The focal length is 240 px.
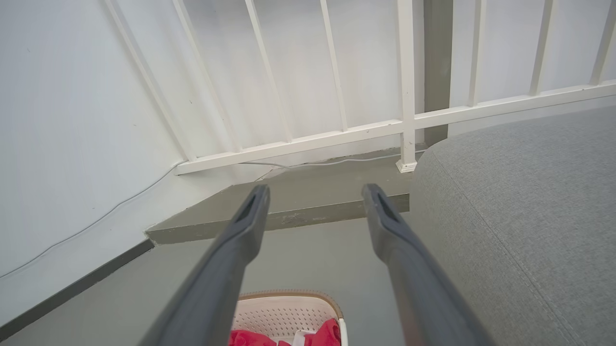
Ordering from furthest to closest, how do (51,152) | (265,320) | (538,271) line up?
(51,152) → (265,320) → (538,271)

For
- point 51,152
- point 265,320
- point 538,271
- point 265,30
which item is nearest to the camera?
point 538,271

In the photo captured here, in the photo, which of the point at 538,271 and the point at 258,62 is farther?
the point at 258,62

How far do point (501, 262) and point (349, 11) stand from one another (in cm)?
89.1

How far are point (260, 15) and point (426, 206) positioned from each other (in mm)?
852

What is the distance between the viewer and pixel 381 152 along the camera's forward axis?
96.9 cm

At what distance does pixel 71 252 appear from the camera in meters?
0.75

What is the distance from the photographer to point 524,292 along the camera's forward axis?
0.21 metres

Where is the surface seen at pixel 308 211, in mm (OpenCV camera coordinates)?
(6, 125, 778)

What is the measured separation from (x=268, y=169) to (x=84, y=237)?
2.322ft

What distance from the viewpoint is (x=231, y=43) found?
2.910 feet

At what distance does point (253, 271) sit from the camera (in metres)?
0.69

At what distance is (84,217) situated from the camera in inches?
29.55

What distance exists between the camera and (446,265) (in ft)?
1.09

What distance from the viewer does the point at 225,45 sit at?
891mm

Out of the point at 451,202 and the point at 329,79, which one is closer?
the point at 451,202

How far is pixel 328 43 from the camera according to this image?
0.65 metres

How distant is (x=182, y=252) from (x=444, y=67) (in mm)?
1147

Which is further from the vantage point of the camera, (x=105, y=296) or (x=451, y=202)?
(x=105, y=296)

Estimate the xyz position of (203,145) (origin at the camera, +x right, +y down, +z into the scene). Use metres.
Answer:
(-0.413, -0.113, 0.938)

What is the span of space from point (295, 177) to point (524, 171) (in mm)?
748

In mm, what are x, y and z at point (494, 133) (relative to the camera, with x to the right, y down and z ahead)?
(320, -69, 394)

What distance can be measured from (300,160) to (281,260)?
0.49 m
